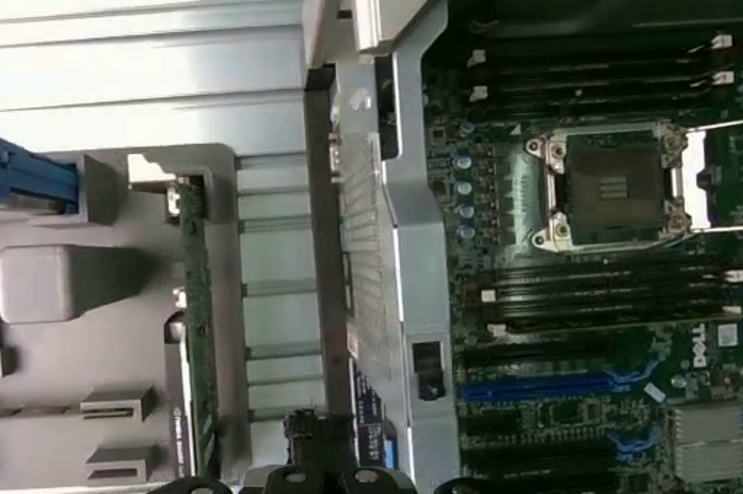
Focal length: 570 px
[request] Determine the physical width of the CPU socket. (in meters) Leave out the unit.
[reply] 0.081
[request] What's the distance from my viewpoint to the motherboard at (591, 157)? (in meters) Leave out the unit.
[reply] 0.339
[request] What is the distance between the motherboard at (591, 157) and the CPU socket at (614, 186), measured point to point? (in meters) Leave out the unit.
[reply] 0.022
